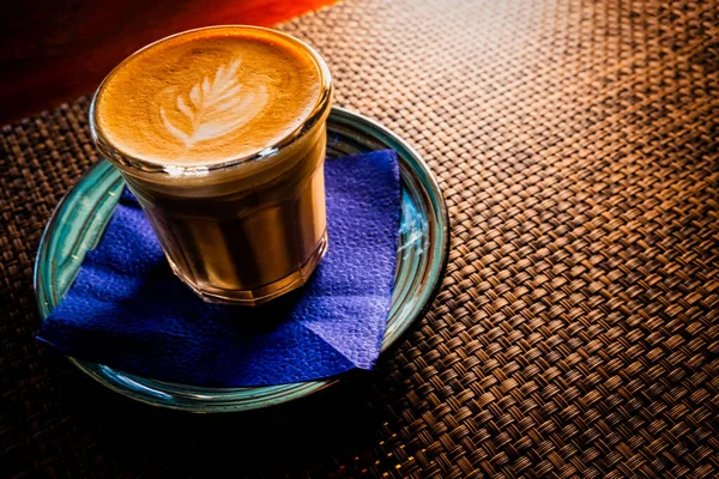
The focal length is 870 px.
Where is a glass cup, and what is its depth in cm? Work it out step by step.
Location: (236, 206)
Endpoints: (140, 204), (322, 204)
Span in the image = 322 − 140 = 182 px
Physical span ≈ 6.5 cm
Distance from the camera = focal length × physical span ÷ span in the image = 870 × 6.5 ÷ 182 = 31.1 cm
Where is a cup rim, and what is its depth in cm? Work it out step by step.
Location: (223, 165)
Endpoints: (98, 146), (331, 84)
Span in the image = √((331 − 98)² + (146 − 84)²) = 241 px
Physical span ≈ 7.9 cm
Distance from the camera = focal length × physical span ÷ span in the image = 870 × 7.9 ÷ 241 = 28.5 cm
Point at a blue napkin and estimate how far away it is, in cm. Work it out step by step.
Location: (242, 338)
Endpoints: (41, 338), (393, 262)
Span in the image = √((393 − 41)² + (338 − 262)²) = 360 px
Physical span ≈ 13.1 cm
Distance from the camera = focal length × physical span ÷ span in the image = 870 × 13.1 ÷ 360 = 31.7 cm
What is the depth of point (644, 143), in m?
0.370
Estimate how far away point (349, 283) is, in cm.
32.6
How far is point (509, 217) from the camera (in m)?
0.348
